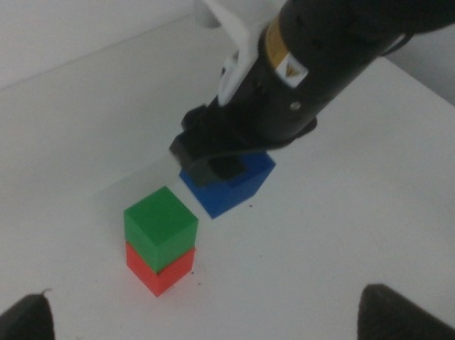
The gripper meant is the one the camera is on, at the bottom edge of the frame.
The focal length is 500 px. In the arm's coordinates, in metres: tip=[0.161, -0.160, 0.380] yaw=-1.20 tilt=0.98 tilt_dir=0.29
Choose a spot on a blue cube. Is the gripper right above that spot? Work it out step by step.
Blue cube: at (229, 185)
Where the gripper would land: below the picture
Error right in the picture ~ 0.049 m
Error up in the picture ~ 0.188 m
Picture right, in the arm's axes = (cos(yaw), sin(yaw)) = (cos(-1.20), sin(-1.20)) = (0.362, -0.932)
Picture up, in the arm's axes = (-sin(yaw), cos(yaw)) = (0.932, 0.362)
Move = error right * picture right + error up * picture up = 0.049 * (0.362, -0.932) + 0.188 * (0.932, 0.362) = (0.193, 0.022) m
Goal = tip + move = (0.161, -0.160) + (0.193, 0.022) = (0.354, -0.138) m
Length of the move = sqrt(0.193**2 + 0.022**2) = 0.194 m
Lined up (within 0.02 m)? 0.194 >= 0.02, so no
